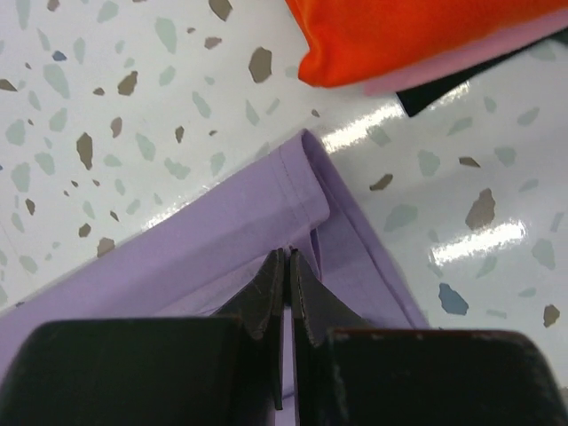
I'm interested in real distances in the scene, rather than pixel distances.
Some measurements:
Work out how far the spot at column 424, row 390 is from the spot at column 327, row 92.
~18.3 centimeters
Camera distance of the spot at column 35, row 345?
~3.2 centimeters
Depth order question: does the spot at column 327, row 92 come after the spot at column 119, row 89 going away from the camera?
no
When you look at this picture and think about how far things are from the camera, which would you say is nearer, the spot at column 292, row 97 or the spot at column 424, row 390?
the spot at column 424, row 390
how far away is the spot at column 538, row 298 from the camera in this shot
~18.5 centimeters
